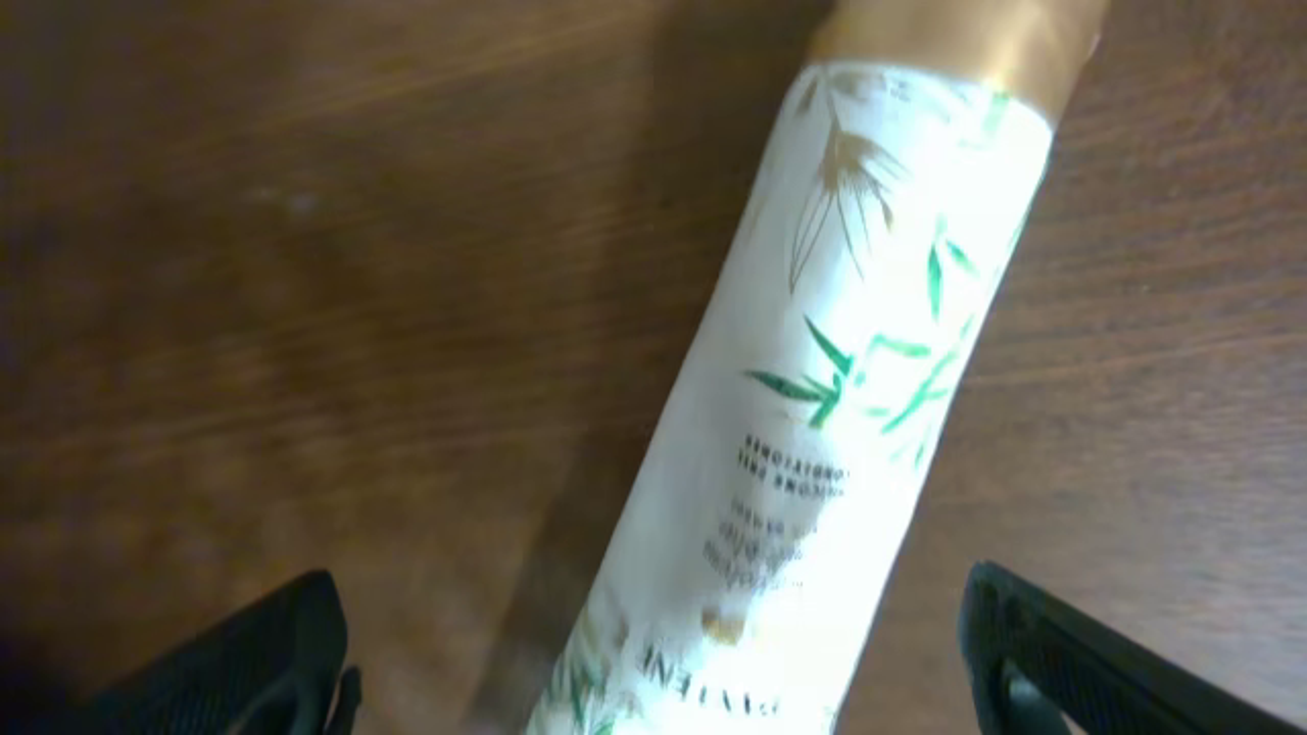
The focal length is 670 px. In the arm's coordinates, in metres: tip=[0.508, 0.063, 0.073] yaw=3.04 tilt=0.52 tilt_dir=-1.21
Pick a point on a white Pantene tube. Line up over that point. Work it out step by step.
White Pantene tube: pixel (813, 501)
Where the gripper would land: (726, 502)
Gap right in the image ≈ 0.022 m
Gap up in the image ≈ 0.011 m
Image right, in the arm's axes = (cos(yaw), sin(yaw)) = (cos(3.04), sin(3.04)) = (-0.995, 0.101)
Image up, in the arm's axes = (-sin(yaw), cos(yaw)) = (-0.101, -0.995)
Move = gap right * image right + gap up * image up = 0.022 * (-0.995, 0.101) + 0.011 * (-0.101, -0.995) = (-0.023, -0.009) m
Goal = tip + move = (0.508, 0.063) + (-0.023, -0.009) = (0.485, 0.054) m
Distance to move = sqrt((-0.023)^2 + (-0.009)^2) = 0.025 m
Lined up before the move (within 0.02 m)? 0.025 >= 0.02, so no
